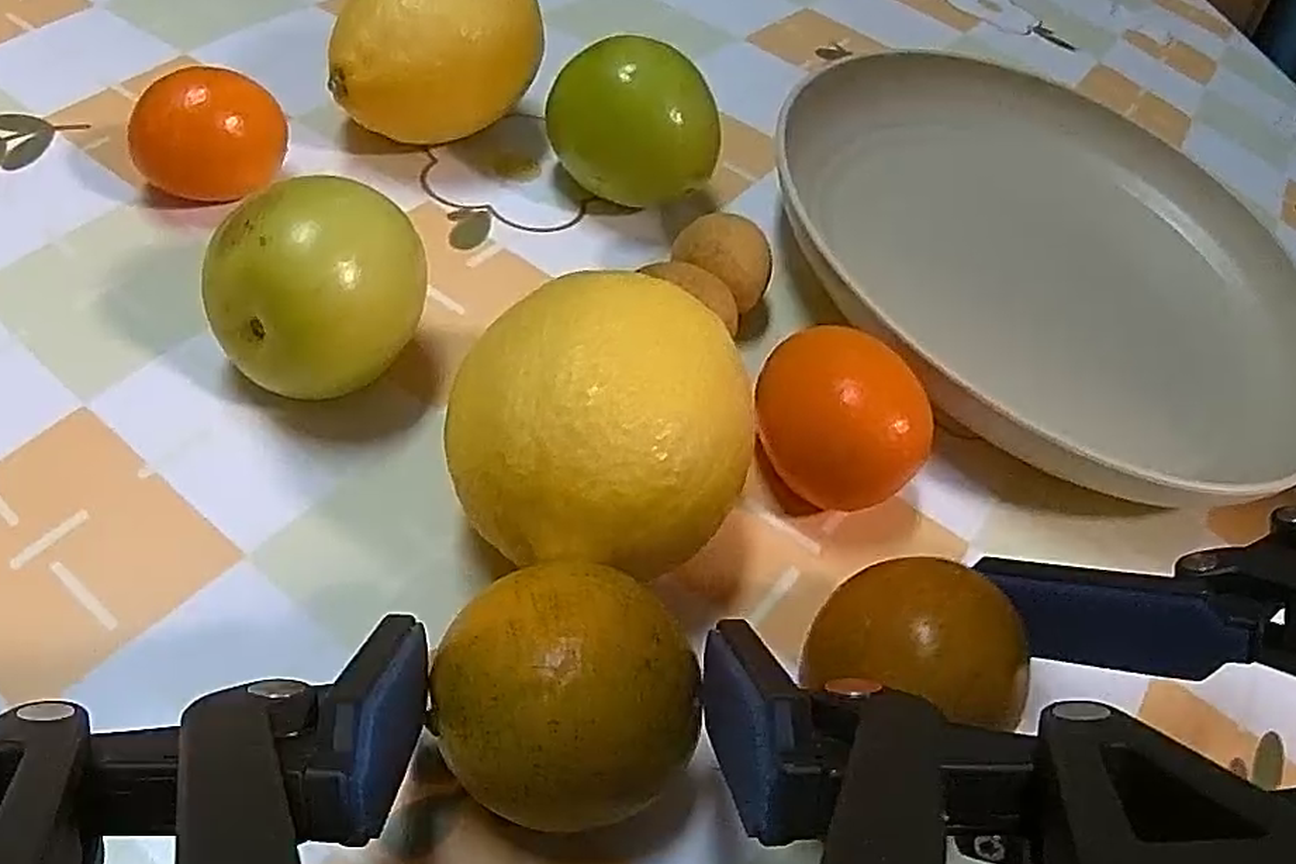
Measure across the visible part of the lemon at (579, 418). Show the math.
Actual size ≈ 5.4 cm
Edge pixels: (448, 405), (751, 437)
Size in the image = √((751 - 448)² + (437 - 405)²) = 305 px
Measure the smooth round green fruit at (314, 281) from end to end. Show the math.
Actual size ≈ 4.6 cm
Edge pixels: (314, 175), (314, 398)
Size in the image = 398 - 175 = 223 px
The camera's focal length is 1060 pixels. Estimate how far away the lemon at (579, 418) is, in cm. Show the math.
Depth = focal length · actual size / size in the image = 1060 · 5.4 / 305 = 18.8 cm
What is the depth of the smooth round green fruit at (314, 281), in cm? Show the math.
Depth = focal length · actual size / size in the image = 1060 · 4.6 / 223 = 21.9 cm
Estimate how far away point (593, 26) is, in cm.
36.8
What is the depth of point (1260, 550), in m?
0.158
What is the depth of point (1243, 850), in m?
0.061
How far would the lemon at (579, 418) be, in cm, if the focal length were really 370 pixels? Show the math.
Depth = focal length · actual size / size in the image = 370 · 5.4 / 305 = 6.6 cm
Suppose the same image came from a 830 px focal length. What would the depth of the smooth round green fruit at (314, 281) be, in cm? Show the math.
Depth = focal length · actual size / size in the image = 830 · 4.6 / 223 = 17.1 cm
